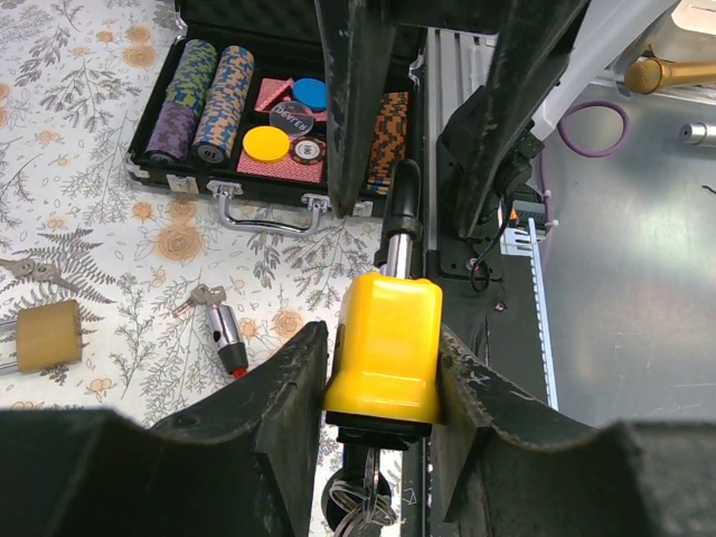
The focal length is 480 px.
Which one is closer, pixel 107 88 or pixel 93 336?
pixel 93 336

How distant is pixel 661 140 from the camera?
0.657 meters

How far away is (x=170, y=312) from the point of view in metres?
0.462

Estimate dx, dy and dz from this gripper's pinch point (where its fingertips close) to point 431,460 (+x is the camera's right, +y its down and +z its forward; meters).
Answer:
(0.059, 0.150, 0.271)

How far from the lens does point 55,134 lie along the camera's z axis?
1.783 feet

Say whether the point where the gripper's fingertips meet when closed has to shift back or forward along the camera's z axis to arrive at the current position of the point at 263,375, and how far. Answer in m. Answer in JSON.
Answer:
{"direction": "back", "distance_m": 0.049}

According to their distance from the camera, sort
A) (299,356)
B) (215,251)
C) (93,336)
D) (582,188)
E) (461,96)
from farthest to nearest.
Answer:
(461,96), (582,188), (215,251), (93,336), (299,356)

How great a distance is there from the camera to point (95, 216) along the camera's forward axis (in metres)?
0.501

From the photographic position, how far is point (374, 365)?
10.8 cm

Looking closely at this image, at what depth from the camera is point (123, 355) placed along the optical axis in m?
0.439

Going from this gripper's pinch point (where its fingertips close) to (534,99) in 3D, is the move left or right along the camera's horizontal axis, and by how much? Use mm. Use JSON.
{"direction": "right", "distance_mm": 49}

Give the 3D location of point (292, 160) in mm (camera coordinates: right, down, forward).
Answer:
(-71, -119, 535)

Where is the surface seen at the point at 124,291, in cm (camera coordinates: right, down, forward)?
(-22.1, 2.2, 46.7)

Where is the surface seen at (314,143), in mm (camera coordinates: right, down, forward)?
(-48, -141, 547)

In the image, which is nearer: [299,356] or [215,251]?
[299,356]

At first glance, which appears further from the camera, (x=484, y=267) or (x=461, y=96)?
(x=461, y=96)

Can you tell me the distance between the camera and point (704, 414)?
1.544ft

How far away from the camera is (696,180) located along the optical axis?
627mm

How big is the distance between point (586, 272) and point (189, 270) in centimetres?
43.1

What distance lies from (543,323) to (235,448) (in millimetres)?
486

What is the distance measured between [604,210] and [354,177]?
1.782 ft

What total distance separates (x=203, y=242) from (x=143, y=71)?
0.261 meters

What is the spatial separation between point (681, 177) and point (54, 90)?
79.9 centimetres

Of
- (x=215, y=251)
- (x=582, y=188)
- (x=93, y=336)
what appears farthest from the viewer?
(x=582, y=188)

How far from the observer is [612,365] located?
0.484 meters

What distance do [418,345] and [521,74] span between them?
70 millimetres

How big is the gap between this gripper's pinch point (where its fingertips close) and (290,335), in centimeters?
32.6
